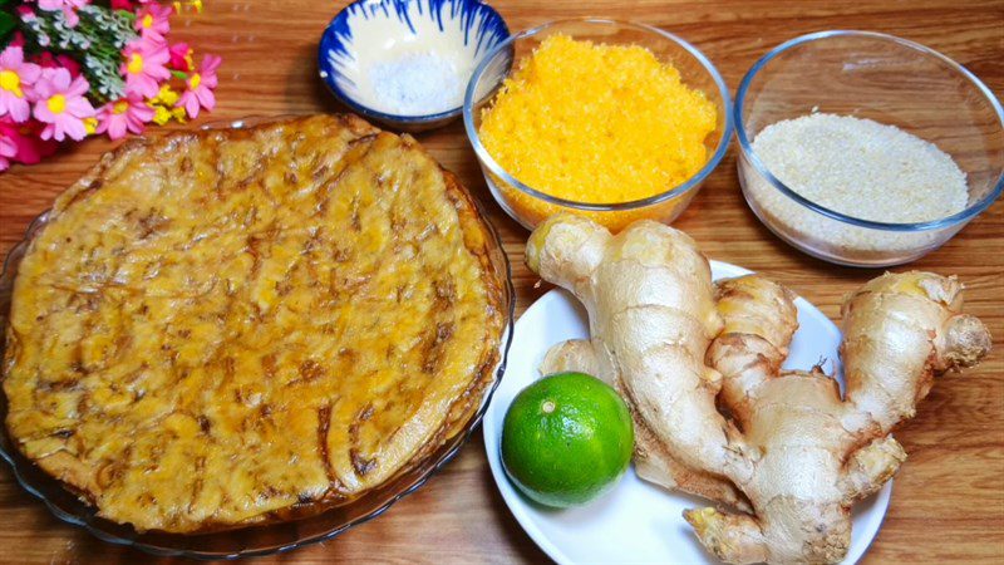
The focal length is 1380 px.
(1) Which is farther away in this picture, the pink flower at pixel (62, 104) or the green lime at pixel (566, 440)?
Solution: pink flower
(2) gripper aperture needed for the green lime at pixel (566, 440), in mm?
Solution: 48
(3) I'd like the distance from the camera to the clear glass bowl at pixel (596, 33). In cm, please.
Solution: 65.2
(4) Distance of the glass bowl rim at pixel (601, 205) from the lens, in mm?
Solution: 569
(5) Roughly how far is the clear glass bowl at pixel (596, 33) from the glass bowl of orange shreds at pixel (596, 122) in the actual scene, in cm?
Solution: 6.5
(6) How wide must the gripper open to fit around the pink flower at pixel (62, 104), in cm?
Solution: 3.1
